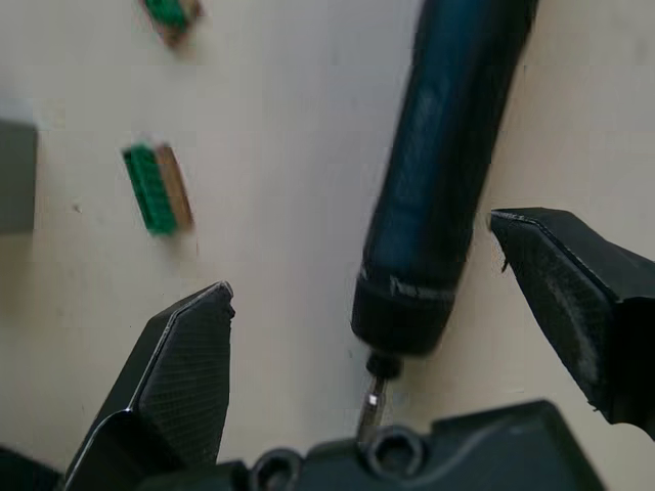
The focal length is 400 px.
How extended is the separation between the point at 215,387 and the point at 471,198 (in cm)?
10.0

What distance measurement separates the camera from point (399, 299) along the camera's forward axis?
0.139 metres

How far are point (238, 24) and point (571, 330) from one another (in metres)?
0.190

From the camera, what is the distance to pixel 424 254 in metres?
0.136

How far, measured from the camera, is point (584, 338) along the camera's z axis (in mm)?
67

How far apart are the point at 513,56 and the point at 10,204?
0.255m

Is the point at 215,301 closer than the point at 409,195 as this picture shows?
Yes

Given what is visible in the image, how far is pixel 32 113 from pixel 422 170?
226 millimetres

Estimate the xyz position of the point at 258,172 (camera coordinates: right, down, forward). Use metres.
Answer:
(-0.033, -0.033, 0.190)

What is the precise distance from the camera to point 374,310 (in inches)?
5.69

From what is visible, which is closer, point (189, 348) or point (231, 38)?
point (189, 348)

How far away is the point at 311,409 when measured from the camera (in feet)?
0.623

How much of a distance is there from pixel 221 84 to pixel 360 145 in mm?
76

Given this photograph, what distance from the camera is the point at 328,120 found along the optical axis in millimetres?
181

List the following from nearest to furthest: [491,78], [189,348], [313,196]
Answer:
[189,348], [491,78], [313,196]

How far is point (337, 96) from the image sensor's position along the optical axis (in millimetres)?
179

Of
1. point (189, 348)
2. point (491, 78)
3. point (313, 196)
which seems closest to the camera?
point (189, 348)

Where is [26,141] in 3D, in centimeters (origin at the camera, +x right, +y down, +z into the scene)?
(-16.9, -5.6, 21.8)

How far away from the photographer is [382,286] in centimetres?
14.1

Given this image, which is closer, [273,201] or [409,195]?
[409,195]

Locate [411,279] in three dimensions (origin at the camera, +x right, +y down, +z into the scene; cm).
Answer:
(2.9, 1.3, 13.8)

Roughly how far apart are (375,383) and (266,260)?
0.076 m

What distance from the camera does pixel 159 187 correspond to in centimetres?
19.3
